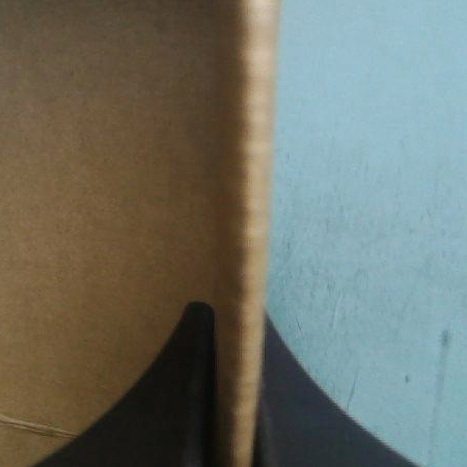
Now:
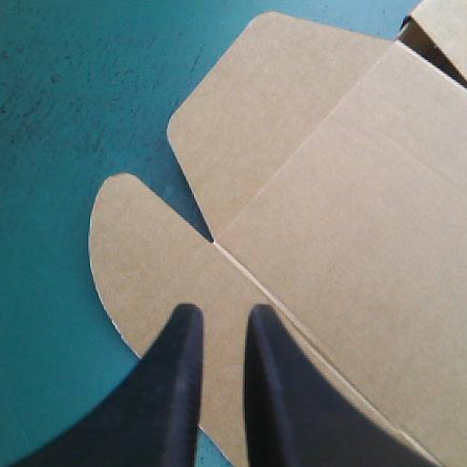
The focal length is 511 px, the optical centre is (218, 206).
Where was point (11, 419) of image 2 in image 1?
out of view
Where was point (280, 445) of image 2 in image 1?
on the gripper
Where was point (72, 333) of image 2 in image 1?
out of view
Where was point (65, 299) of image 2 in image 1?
out of view
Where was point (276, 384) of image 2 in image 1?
on the gripper
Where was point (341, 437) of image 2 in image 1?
on the gripper
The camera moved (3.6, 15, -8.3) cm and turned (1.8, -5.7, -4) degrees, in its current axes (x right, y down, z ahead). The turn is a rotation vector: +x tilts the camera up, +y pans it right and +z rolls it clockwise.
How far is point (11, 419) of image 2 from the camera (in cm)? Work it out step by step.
Same point in image 1: out of view, so can't triangulate
Depth ≈ 37.1 cm
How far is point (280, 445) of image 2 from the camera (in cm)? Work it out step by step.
Same point in image 1: it moves with the camera, so can't triangulate
Depth ≈ 6.8 cm
